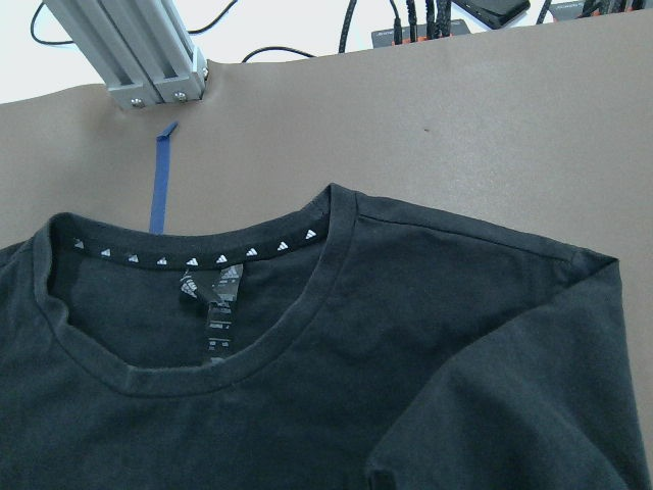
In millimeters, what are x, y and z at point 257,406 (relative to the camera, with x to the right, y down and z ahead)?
(-38, 89, 256)

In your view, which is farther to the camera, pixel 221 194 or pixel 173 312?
pixel 221 194

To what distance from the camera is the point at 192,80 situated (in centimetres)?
33.1

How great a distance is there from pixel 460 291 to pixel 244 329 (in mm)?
127

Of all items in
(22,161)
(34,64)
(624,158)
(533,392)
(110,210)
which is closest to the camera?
(533,392)

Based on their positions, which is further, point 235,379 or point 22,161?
point 22,161

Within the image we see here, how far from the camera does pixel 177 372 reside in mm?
265

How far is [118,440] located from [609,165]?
0.330 m

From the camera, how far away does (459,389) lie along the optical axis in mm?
249

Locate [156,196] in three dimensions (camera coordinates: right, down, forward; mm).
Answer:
(-118, -32, 324)

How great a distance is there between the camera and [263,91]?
1.140ft

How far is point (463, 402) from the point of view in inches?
9.69

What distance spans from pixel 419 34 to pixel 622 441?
0.364 m

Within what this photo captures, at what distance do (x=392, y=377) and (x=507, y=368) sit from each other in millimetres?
61

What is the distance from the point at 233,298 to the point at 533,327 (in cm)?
16.9

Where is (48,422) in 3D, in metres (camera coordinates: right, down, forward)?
(-0.158, 0.101, 0.266)

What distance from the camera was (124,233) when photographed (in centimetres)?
30.7

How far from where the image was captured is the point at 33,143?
356 millimetres

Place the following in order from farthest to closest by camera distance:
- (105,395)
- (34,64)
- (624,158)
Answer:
1. (34,64)
2. (624,158)
3. (105,395)

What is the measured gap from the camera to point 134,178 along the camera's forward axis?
0.332 metres

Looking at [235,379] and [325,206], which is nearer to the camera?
[235,379]

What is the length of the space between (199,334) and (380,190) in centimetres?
14.3

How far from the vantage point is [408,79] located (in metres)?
0.338
